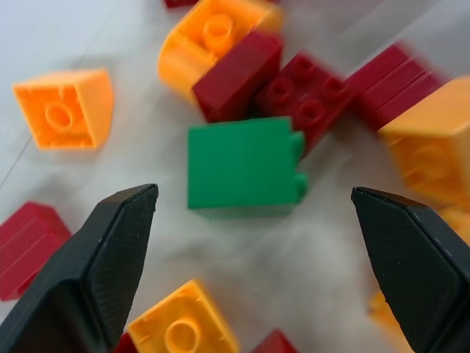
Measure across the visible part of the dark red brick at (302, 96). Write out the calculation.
Physical size ~ 3.1 cm
Endpoints: (277, 75), (332, 123)
Apparent size = sqrt((332 - 277)**2 + (123 - 75)**2) = 73 px
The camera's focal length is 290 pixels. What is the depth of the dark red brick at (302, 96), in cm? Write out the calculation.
Depth = focal length * physical size / apparent size = 290 * 3.1 / 73 = 12.3 cm
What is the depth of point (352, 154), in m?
0.125
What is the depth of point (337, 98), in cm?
11.6
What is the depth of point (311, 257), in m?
0.119
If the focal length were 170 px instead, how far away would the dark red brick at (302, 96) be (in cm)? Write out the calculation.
Depth = focal length * physical size / apparent size = 170 * 3.1 / 73 = 7.2 cm
